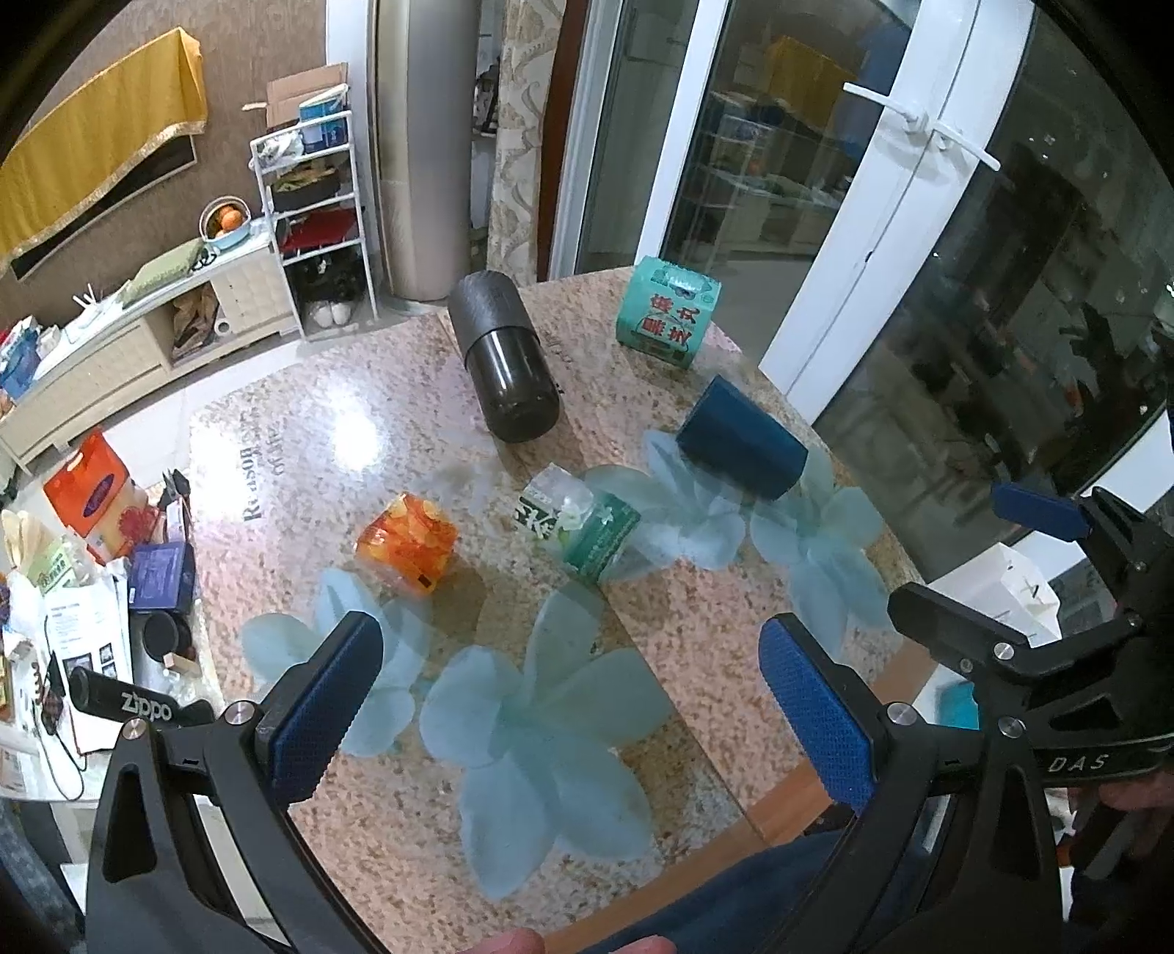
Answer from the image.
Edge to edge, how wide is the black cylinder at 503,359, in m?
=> I'd put it at 0.07 meters.
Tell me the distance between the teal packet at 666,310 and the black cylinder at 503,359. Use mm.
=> Approximately 177 millimeters.
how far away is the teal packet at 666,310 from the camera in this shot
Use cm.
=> It's roughly 43 centimeters from the lens.
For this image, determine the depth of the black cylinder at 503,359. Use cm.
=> Around 37 centimeters.
